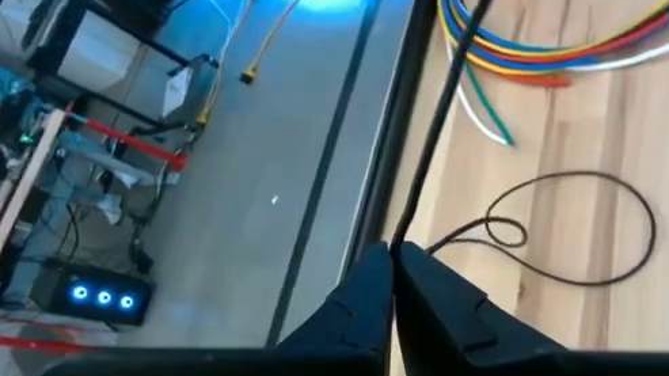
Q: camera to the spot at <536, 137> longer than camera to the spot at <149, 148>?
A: no
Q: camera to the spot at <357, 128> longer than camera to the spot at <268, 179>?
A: no
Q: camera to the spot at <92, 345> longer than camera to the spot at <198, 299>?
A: yes
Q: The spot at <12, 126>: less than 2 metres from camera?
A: no
